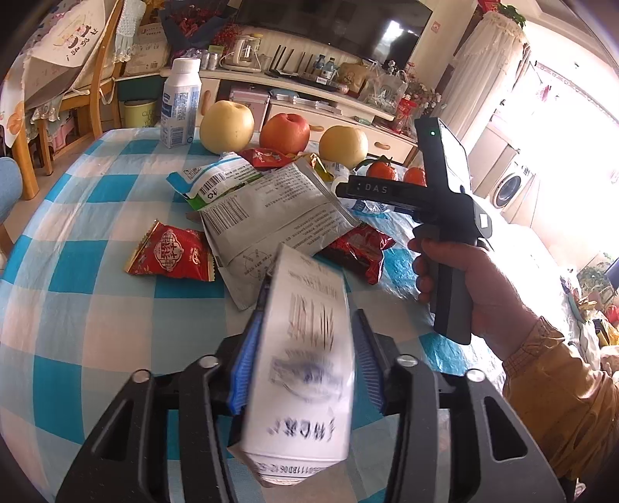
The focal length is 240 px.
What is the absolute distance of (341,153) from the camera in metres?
0.35

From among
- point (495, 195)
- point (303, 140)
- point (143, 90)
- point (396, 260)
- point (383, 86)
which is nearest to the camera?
point (396, 260)

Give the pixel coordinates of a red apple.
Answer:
(285, 134)

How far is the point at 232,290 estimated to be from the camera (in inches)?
6.60

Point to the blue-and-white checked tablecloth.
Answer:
[77, 271]

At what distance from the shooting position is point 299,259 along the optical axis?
0.509ft

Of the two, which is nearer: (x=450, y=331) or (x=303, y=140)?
(x=450, y=331)

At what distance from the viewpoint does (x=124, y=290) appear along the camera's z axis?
13.8 centimetres

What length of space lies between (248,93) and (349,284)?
123.3 centimetres

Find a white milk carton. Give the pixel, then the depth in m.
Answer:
[302, 372], 0.093 m

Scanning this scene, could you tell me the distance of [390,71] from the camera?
1194 millimetres

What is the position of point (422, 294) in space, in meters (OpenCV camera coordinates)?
(0.111, 0.038, 0.217)

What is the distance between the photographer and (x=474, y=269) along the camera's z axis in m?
0.16

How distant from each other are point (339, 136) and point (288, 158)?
0.11 meters

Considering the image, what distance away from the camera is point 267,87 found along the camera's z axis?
1127 mm

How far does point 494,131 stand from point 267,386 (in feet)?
8.88

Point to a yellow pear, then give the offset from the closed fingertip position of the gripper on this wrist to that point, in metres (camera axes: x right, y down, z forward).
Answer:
(227, 126), offset (-0.108, -0.203, 0.132)

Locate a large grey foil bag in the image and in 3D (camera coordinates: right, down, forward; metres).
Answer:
[271, 221], at (-0.033, -0.029, 0.195)

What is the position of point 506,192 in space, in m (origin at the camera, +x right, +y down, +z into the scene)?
(2.049, -0.663, 1.799)

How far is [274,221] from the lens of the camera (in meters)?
0.20

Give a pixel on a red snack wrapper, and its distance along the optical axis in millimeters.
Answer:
(170,254), 147 millimeters

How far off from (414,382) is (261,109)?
1.35m

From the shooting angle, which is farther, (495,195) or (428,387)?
(495,195)
